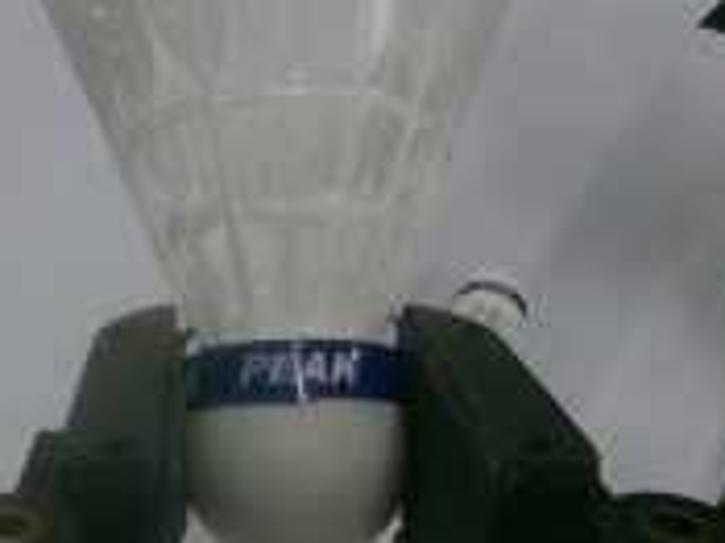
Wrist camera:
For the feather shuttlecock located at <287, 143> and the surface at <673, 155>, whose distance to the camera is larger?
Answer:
surface at <673, 155>
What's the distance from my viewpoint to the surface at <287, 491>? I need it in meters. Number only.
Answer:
0.088
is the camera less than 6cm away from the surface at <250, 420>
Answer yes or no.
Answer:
no
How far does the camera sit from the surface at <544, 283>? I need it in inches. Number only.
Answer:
14.2
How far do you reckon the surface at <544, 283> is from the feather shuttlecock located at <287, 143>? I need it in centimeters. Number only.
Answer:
28.4
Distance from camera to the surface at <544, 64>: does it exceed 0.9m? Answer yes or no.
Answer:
no
